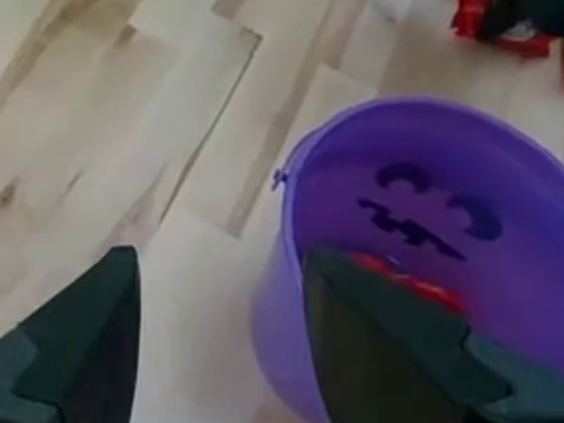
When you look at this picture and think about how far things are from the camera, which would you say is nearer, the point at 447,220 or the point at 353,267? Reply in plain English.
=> Should be the point at 353,267.
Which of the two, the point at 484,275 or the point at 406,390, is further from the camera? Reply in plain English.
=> The point at 484,275, by depth.
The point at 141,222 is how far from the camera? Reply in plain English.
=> About 35.3 cm from the camera.
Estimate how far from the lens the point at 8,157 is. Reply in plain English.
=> Maybe 34.5 cm.
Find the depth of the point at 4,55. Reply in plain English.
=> It's about 37.4 cm away.
